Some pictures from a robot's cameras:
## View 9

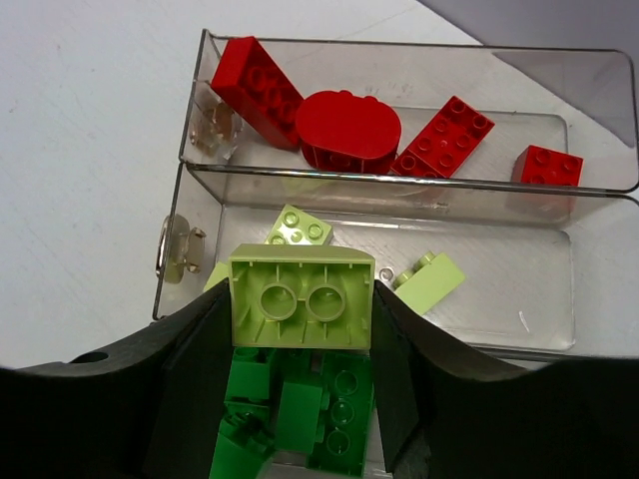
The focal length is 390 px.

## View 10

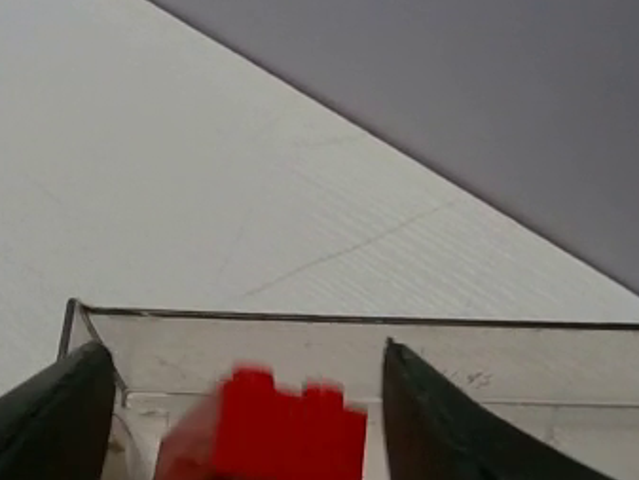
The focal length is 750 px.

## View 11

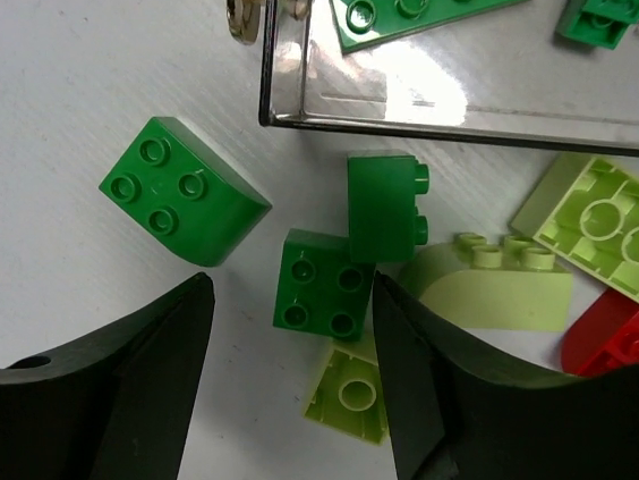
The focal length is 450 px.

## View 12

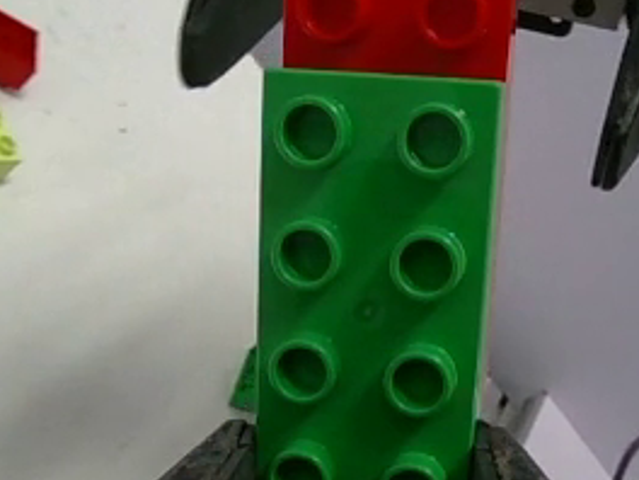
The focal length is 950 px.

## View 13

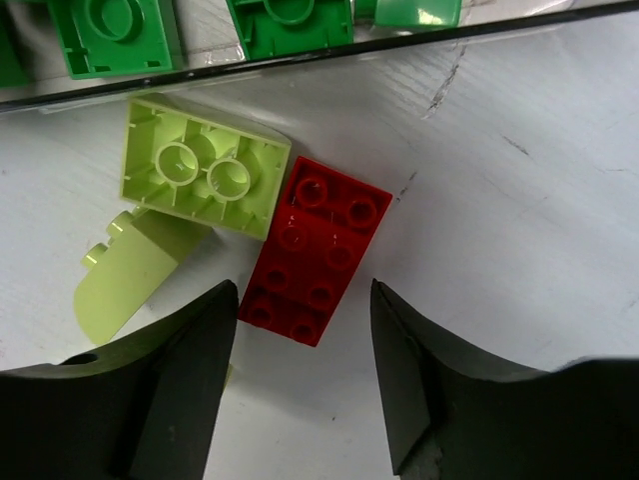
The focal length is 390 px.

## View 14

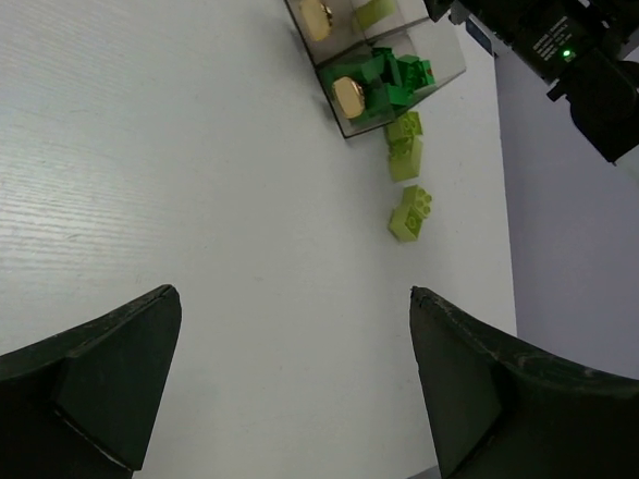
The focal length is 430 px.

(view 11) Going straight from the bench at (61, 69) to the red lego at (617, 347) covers 21.6 cm.
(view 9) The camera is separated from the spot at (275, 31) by 28.6 cm.
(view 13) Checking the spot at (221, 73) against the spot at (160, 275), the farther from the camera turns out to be the spot at (160, 275).
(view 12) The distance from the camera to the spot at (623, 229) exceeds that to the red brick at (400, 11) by 61.2 cm.
